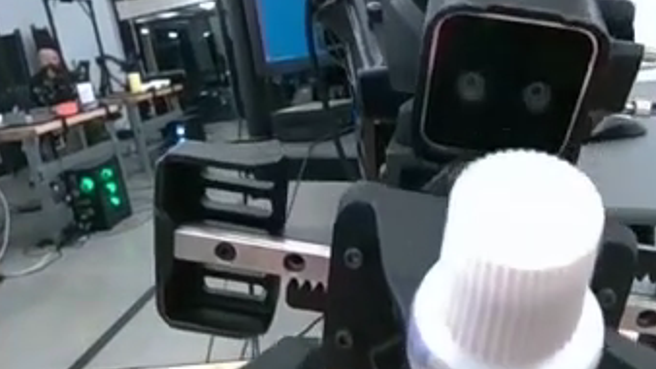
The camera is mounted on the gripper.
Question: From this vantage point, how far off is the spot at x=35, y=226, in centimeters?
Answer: 476.0 centimeters

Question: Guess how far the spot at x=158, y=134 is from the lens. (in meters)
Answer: 6.229 meters

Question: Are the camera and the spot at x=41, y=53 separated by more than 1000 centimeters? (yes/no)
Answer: no

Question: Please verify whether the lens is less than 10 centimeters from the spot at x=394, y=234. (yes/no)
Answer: no

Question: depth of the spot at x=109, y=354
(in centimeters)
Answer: 276.2 centimeters

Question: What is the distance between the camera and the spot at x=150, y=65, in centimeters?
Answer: 612.1 centimeters

